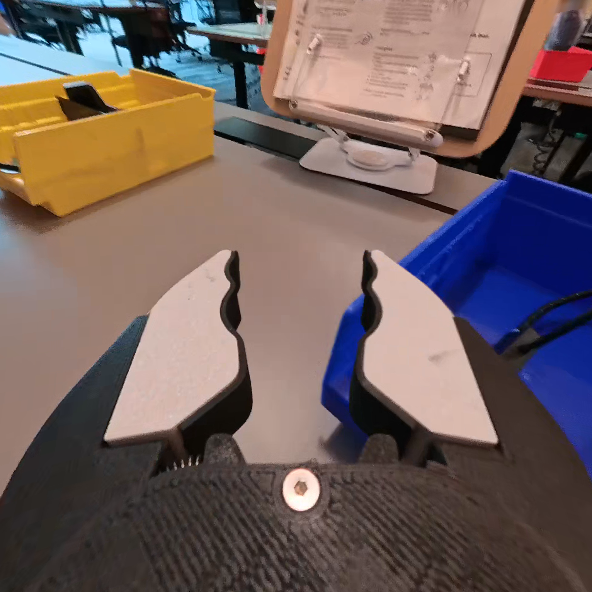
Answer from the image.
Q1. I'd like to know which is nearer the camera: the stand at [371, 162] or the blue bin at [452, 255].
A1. the blue bin

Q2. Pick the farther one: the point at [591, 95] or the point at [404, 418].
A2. the point at [591, 95]

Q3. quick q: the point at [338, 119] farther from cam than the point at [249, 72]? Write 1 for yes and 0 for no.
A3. 0

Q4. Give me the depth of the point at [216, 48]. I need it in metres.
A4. approx. 1.921 m

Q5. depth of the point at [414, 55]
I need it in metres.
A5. approx. 0.361 m

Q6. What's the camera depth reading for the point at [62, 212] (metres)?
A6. approx. 0.382 m

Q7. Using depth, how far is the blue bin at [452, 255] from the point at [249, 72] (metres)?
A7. approx. 2.957 m

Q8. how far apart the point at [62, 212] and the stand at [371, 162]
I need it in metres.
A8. approx. 0.460 m

